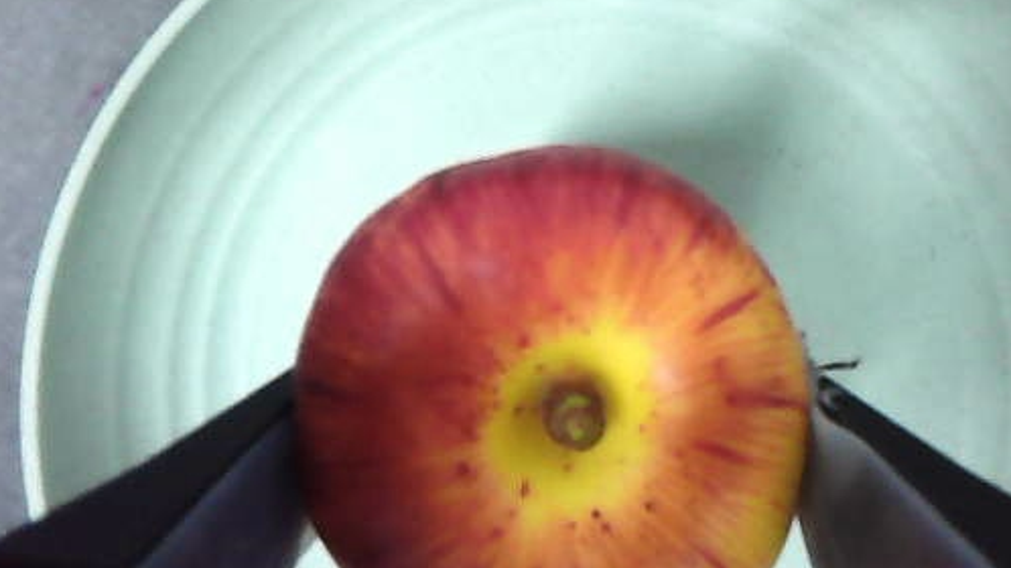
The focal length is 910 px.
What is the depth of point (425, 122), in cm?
18.5
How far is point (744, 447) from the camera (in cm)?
10.7
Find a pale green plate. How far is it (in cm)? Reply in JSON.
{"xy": [711, 1], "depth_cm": 17.6}
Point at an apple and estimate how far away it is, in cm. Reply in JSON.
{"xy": [553, 376], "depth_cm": 10.4}
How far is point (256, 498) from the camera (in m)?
0.102
